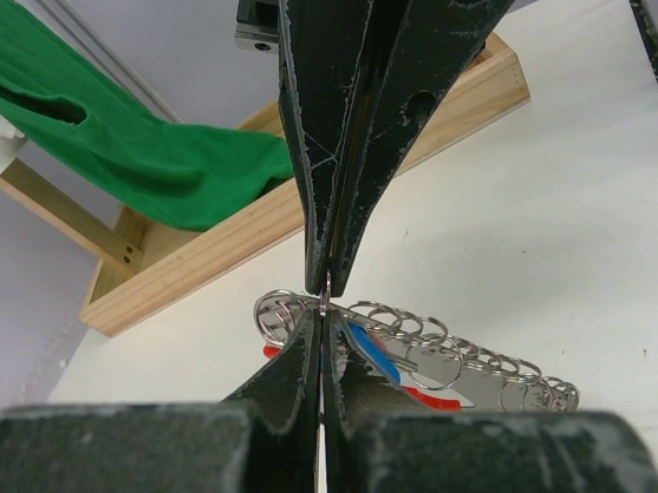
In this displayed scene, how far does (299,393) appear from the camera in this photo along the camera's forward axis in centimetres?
8.2

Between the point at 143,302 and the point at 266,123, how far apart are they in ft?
0.971

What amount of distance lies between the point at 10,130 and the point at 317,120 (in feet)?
1.441

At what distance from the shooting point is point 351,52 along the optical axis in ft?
0.349

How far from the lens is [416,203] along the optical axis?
1.411 feet

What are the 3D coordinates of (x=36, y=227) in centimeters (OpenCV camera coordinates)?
(-41.3, -2.7, 64.5)

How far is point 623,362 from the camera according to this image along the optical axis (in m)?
0.253

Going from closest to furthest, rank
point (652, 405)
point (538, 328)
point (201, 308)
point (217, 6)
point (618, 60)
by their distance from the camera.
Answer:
point (652, 405)
point (538, 328)
point (618, 60)
point (201, 308)
point (217, 6)

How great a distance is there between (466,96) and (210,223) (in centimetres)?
31.7

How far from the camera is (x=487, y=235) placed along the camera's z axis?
361 millimetres

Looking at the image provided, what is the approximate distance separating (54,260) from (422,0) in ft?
2.292

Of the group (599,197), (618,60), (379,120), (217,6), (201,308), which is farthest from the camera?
(217,6)

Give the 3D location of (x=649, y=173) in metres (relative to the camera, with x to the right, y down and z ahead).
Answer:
(0.222, -0.050, 0.318)

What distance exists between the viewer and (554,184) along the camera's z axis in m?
0.357

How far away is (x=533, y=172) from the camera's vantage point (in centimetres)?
37.6

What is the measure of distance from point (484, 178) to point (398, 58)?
1.047 ft

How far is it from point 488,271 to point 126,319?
1.445ft

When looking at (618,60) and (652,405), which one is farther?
(618,60)

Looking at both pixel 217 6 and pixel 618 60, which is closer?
pixel 618 60

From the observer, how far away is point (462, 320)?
0.326 meters

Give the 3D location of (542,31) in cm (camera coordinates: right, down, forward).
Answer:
(22.8, -23.0, 49.3)

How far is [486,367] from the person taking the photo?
196 millimetres

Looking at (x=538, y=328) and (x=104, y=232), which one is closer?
(x=538, y=328)
